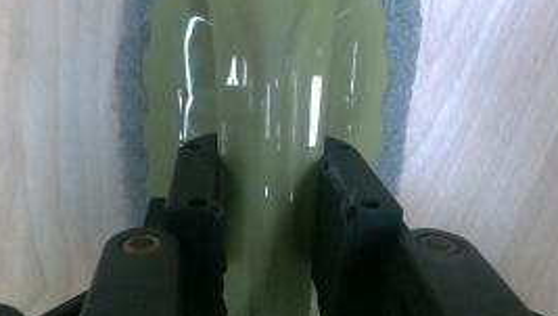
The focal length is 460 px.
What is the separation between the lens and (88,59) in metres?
0.154

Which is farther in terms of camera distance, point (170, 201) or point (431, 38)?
point (431, 38)

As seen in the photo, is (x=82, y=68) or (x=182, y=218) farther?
(x=82, y=68)

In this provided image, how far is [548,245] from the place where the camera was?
0.560 feet

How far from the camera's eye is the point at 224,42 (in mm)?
92

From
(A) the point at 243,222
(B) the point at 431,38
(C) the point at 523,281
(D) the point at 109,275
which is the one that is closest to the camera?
(D) the point at 109,275

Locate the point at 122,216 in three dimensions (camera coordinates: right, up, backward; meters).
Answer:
(-0.061, -0.023, -0.171)

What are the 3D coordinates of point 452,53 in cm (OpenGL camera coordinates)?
(5.4, 3.3, -15.2)

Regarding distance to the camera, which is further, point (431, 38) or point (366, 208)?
point (431, 38)

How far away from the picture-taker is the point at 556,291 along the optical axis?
0.176 meters

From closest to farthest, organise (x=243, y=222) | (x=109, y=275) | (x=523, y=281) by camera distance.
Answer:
(x=109, y=275), (x=243, y=222), (x=523, y=281)

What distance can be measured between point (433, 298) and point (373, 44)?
0.222 ft

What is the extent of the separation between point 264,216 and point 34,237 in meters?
0.128

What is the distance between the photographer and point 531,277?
0.174 metres

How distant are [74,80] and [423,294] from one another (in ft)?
0.453

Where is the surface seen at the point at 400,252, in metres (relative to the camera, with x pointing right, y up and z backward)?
(0.019, -0.015, -0.076)

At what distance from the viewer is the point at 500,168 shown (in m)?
0.163

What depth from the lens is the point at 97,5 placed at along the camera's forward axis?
148 mm

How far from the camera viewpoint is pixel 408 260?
0.073m

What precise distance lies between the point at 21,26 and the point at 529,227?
7.55 inches

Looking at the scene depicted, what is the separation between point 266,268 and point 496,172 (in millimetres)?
103

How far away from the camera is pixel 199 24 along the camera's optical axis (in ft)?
0.331
